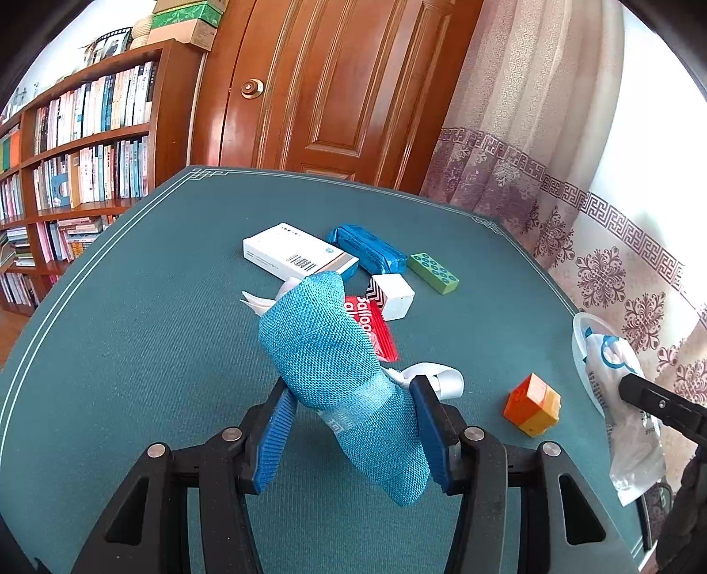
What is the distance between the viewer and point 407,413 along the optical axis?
10.6 cm

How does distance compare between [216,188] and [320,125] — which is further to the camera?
[320,125]

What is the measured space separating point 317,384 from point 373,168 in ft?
3.045

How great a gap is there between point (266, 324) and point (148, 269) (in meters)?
0.212

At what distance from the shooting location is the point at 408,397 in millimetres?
111

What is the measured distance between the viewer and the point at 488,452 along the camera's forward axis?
66mm

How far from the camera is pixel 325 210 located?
0.393 meters

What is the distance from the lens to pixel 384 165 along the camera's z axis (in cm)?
85.9

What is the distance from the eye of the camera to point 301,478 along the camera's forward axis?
127 mm

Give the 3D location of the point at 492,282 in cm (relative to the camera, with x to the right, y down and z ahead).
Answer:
(19.9, -4.1, 36.0)

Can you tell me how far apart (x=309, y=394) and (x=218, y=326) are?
0.415 feet

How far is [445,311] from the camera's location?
0.276m

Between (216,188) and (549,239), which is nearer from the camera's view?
(216,188)

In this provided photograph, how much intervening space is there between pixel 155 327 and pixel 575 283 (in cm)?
67.5

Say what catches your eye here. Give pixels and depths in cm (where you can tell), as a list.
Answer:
- white box (296, 256): 24.7 cm
- blue packet (369, 247): 28.5 cm
- small white cube (393, 294): 22.4 cm
- blue mesh pouch (327, 349)
- green block (433, 272): 30.2 cm
- door (323, 88): 64.7 cm

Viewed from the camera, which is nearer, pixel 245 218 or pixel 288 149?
pixel 245 218

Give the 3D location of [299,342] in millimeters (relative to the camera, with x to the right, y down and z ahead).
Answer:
(-20, 12, 98)

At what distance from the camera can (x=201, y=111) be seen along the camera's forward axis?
2.016 feet
